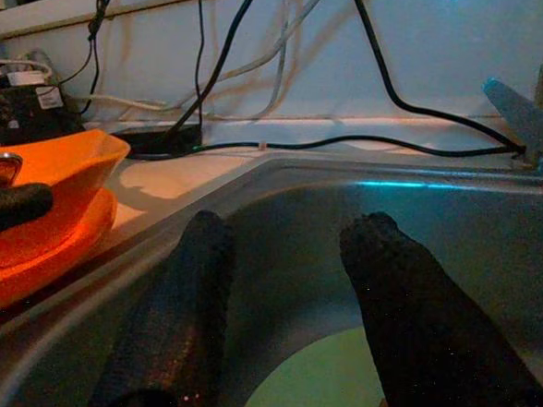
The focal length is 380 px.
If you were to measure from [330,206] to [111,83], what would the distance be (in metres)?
0.456

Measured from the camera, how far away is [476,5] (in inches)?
13.71

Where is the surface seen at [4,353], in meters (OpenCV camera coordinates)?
(-0.124, 0.069, 0.169)

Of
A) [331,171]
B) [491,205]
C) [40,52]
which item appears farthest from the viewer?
[40,52]

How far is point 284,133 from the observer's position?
48.0cm

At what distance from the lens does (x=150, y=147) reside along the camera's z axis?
1.697 ft

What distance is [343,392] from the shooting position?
0.316 m

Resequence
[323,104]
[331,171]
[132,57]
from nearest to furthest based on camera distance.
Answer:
[331,171] < [323,104] < [132,57]

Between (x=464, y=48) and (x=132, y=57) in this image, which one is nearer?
(x=464, y=48)

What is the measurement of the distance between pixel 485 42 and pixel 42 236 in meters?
0.409

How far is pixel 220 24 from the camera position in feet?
1.539

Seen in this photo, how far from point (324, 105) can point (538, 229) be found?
26.0cm

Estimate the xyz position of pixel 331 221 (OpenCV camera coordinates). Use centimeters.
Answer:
(5.8, 1.8, 36.6)

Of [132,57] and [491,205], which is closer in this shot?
[491,205]

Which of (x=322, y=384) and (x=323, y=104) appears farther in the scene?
(x=323, y=104)

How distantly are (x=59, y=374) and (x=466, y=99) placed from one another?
16.09 inches

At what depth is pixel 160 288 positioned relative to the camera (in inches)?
2.65

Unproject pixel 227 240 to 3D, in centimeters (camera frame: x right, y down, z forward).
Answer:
(-1.1, 1.0, 9.4)

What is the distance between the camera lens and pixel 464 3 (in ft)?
1.155

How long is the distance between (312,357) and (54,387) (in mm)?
239

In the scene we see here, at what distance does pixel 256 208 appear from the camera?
1.118 ft

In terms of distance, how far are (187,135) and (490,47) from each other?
37.1cm

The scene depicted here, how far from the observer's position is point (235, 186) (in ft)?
1.216
